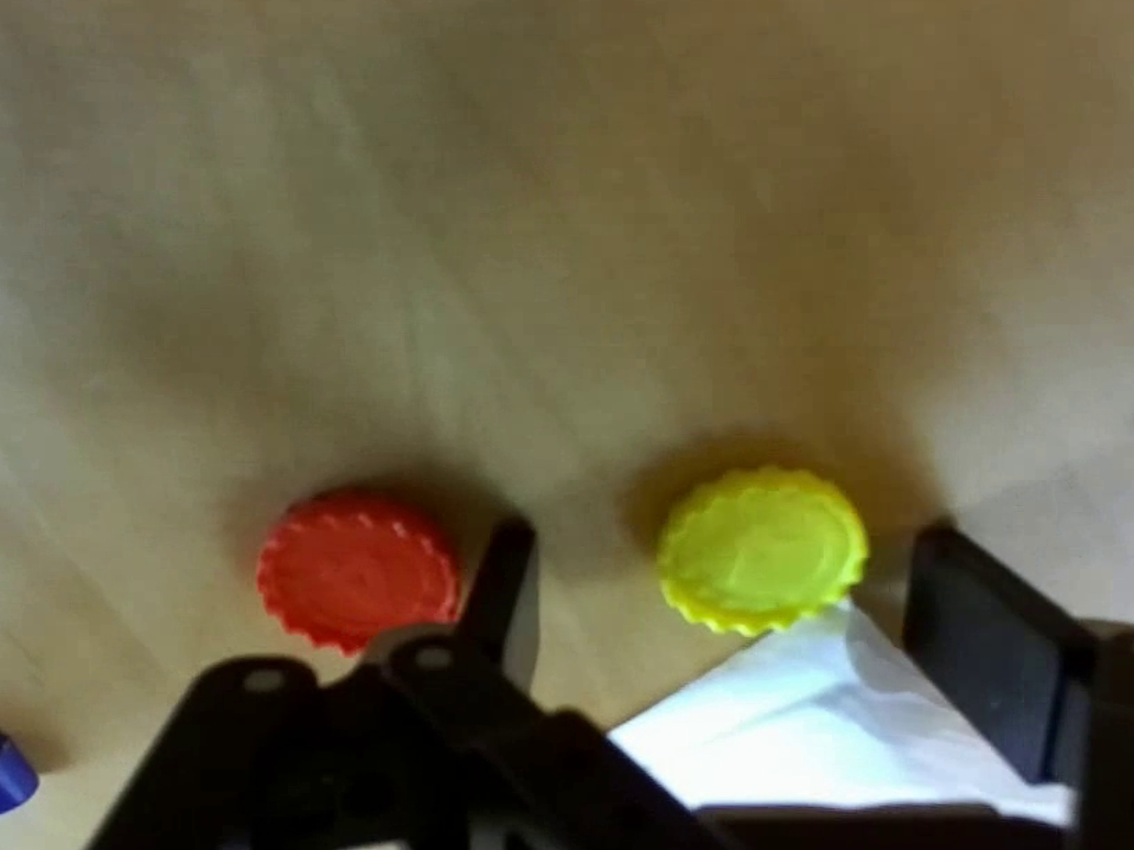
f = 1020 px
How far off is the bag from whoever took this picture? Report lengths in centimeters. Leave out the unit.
17.3
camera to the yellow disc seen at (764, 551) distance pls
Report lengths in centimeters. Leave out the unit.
15.5
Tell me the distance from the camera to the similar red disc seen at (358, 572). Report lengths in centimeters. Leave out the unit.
16.0
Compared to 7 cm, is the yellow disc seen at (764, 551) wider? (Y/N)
N.
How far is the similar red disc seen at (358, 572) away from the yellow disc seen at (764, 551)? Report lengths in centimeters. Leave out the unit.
6.3
